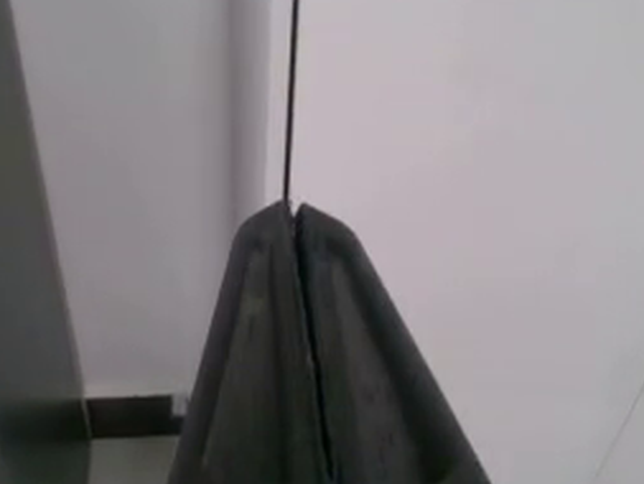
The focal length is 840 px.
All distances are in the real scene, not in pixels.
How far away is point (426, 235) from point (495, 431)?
188 millimetres

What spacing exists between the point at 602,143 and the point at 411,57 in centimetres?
10.6

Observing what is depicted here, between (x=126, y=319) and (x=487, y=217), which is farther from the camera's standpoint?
(x=126, y=319)

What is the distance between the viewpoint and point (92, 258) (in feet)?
2.348

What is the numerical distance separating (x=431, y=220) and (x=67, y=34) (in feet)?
1.034

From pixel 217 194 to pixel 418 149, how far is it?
33.7cm

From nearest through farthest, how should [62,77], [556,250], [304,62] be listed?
1. [304,62]
2. [556,250]
3. [62,77]

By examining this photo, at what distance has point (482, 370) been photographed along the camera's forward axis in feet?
1.628

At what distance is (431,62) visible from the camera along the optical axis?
1.142 ft

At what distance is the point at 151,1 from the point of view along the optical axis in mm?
567

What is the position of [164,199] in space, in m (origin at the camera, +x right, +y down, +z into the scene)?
(-0.133, -0.035, 0.683)

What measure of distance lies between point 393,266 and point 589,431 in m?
0.220

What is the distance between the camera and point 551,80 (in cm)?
36.4

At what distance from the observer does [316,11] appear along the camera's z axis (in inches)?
12.75

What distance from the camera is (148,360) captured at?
0.812 meters

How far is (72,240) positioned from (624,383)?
44.6 cm

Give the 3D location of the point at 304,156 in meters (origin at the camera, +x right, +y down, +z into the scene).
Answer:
(-0.009, -0.038, 0.373)

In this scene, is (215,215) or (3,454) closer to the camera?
(3,454)

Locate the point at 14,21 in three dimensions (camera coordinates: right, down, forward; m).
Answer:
(-0.216, -0.154, 0.563)

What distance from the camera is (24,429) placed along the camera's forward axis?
560 mm

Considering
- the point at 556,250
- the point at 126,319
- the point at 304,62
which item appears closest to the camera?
the point at 304,62

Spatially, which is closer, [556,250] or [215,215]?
[556,250]

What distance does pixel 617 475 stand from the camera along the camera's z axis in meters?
0.602
